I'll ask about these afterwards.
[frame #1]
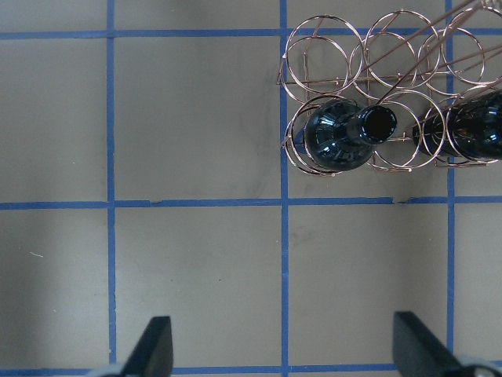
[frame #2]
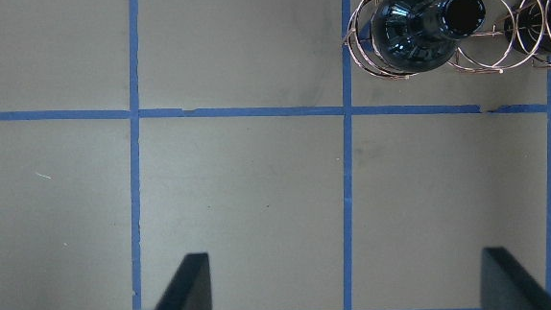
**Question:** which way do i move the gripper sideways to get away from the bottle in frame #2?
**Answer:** Left.

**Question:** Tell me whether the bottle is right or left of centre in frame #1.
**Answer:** Right.

